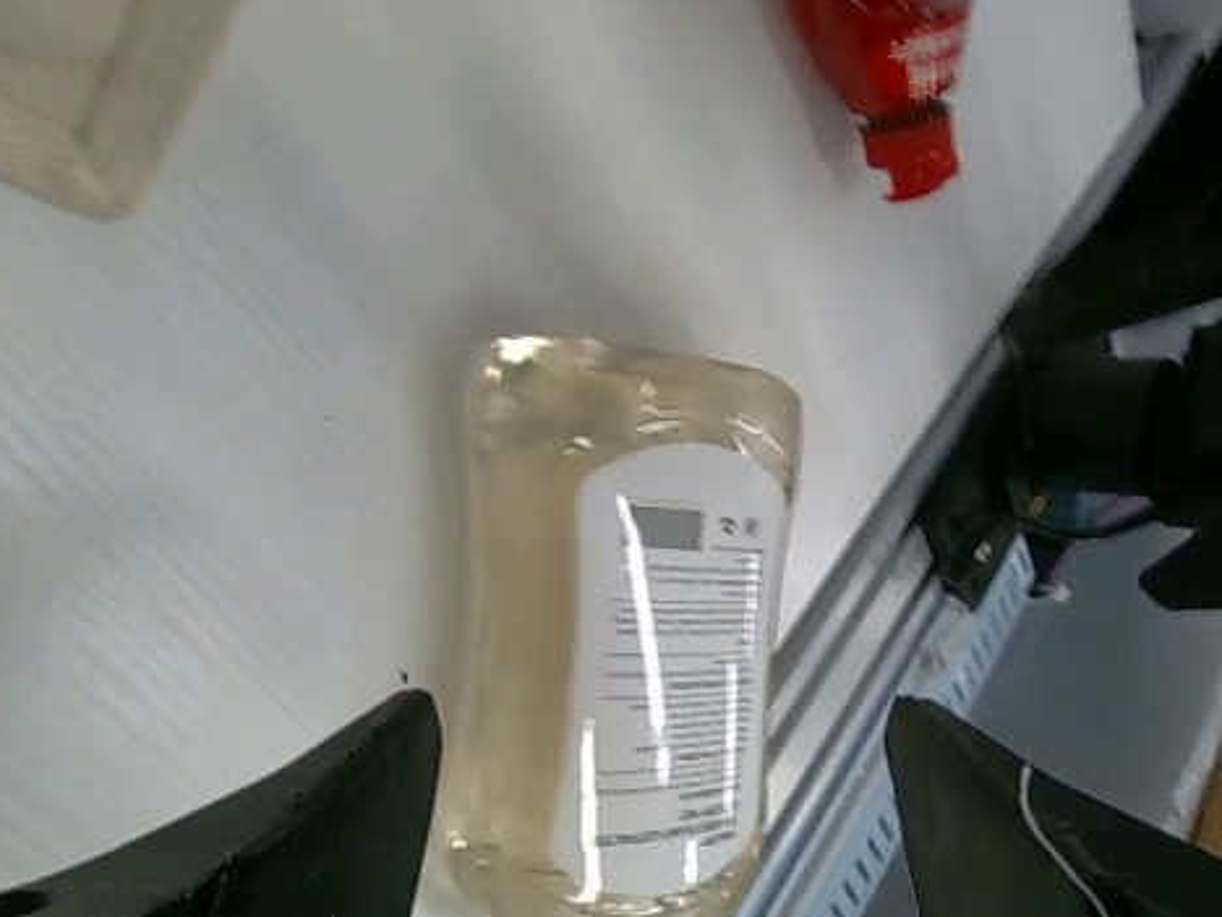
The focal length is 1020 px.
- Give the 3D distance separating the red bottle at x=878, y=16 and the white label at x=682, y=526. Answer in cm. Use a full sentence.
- The Euclidean distance from the red bottle at x=878, y=16 to the white label at x=682, y=526 measures 18 cm.
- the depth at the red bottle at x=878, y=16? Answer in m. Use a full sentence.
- The camera sees the red bottle at x=878, y=16 at a depth of 0.30 m.
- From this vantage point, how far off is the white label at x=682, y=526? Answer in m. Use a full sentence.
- The depth of the white label at x=682, y=526 is 0.25 m.
